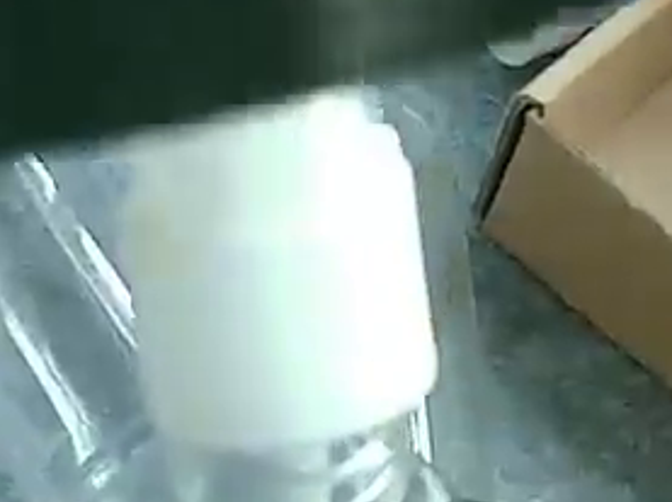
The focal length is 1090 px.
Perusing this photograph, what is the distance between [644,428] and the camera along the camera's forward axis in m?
0.219

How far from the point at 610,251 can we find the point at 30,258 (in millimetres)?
115

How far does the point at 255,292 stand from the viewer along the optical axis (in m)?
0.087

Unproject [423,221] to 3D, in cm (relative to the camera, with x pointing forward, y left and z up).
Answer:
(24.0, -1.9, 0.6)

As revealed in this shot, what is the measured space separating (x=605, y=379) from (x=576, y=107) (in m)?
0.055

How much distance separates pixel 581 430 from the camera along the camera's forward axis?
21.7 centimetres

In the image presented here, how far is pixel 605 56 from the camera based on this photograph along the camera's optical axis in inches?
8.52

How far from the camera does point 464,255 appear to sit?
23.6cm

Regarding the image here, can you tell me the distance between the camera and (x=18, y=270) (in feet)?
0.720

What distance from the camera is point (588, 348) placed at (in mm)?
228

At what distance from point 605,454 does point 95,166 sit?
12.2 cm

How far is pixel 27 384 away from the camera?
0.206 m

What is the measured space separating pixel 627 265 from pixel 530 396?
33mm

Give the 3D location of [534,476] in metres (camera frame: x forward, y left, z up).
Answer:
(0.210, -0.038, -0.044)

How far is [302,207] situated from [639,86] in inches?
7.15

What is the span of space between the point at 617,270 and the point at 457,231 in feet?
0.131

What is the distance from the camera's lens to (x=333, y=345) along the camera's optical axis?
0.090 metres

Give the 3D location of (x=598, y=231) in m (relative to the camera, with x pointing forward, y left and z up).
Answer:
(0.210, -0.050, 0.004)
